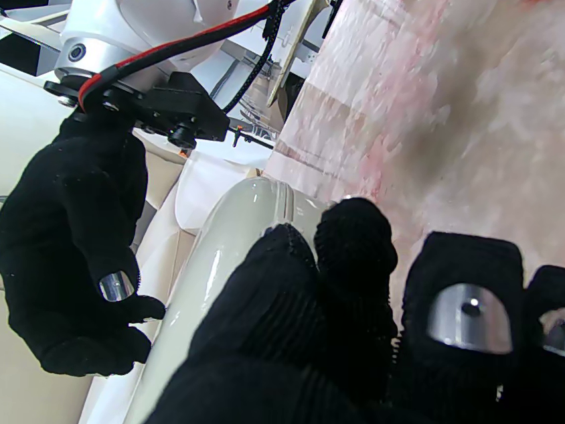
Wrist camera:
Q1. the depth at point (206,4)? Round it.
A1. Point (206,4) sits about 9 in away.

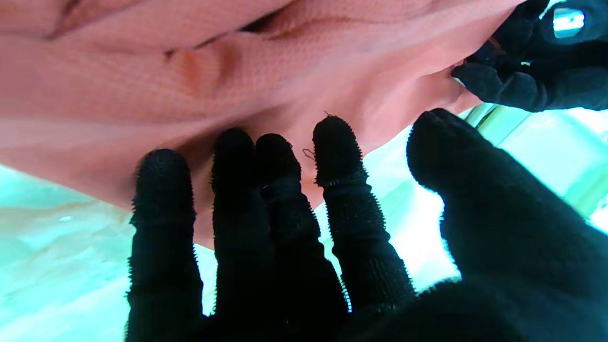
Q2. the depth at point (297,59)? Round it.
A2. Point (297,59) sits about 4 in away.

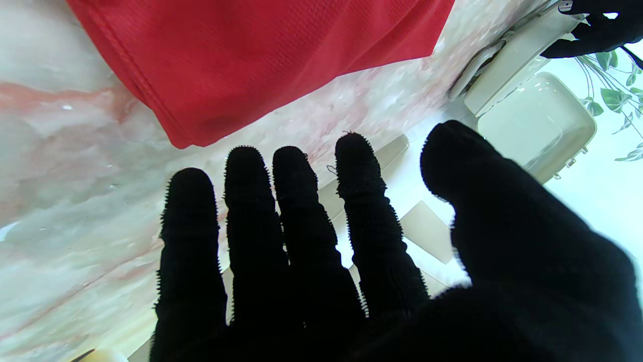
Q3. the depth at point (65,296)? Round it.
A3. Point (65,296) sits about 10 in away.

